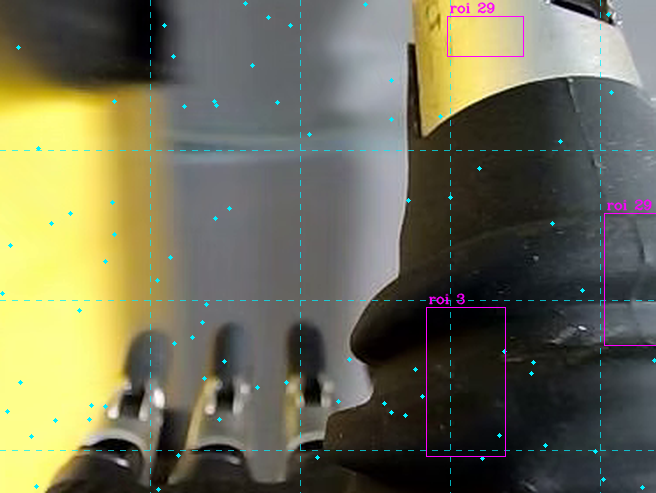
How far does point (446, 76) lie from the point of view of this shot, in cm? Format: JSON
{"estimate_cm": 8.7}
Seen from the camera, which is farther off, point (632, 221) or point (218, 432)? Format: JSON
{"estimate": "point (218, 432)"}
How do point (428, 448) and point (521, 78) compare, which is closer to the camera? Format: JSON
{"estimate": "point (428, 448)"}
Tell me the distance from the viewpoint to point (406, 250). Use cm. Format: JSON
{"estimate_cm": 7.6}
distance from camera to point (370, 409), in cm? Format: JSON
{"estimate_cm": 6.4}
